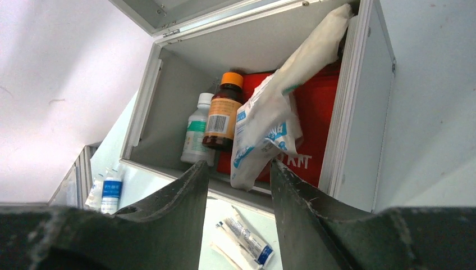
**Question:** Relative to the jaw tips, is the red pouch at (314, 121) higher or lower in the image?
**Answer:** higher

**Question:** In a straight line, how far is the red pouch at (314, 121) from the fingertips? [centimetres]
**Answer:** 9.7

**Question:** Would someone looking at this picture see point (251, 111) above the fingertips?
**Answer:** yes

